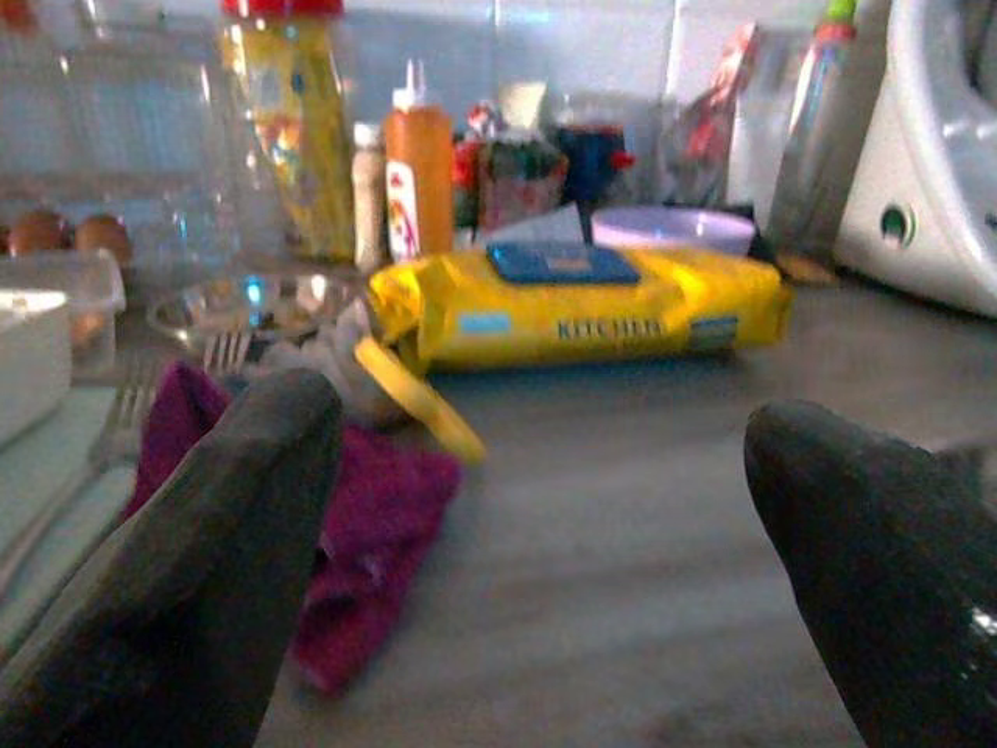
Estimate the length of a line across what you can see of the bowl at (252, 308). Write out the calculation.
Real span: about 12.8 cm
Opposite edges: (148, 320), (351, 298)
Span in pixels = sqrt((351 - 148)^2 + (320 - 298)^2) = 204 px
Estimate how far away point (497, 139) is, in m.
0.527
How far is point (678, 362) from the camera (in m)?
0.401
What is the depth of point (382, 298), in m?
0.384
